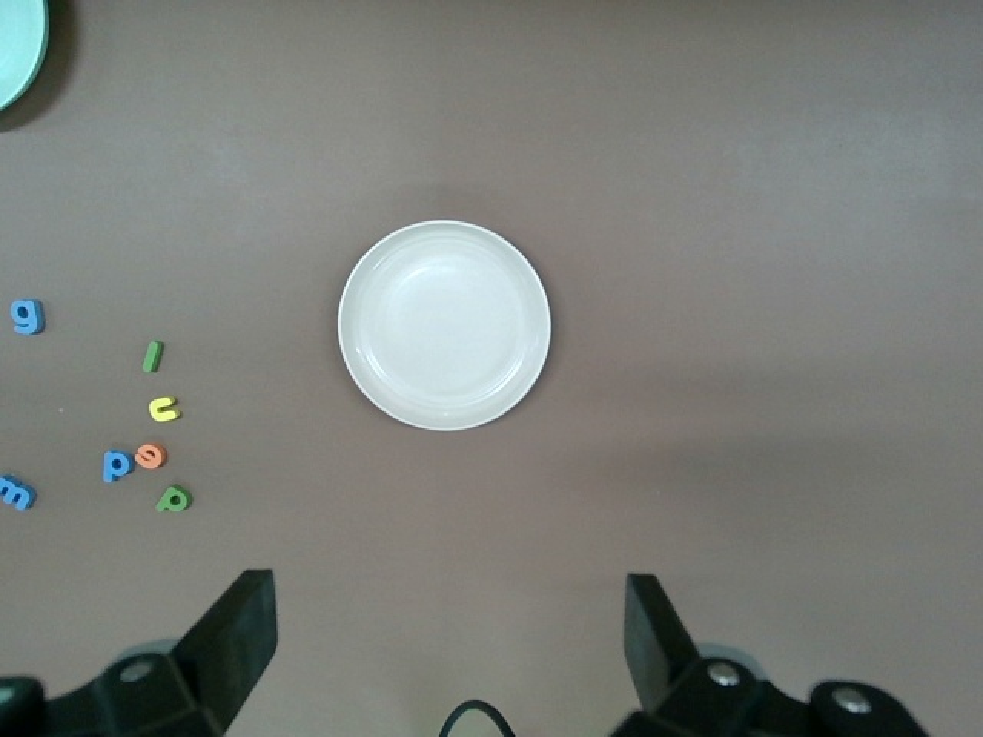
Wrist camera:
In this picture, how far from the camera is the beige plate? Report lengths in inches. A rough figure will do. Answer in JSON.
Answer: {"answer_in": 23}
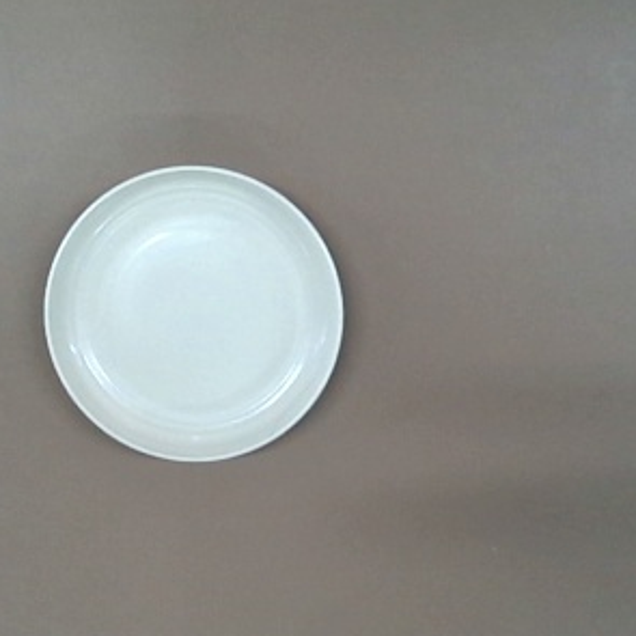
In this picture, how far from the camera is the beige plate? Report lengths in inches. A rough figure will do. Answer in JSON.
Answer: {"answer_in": 23}
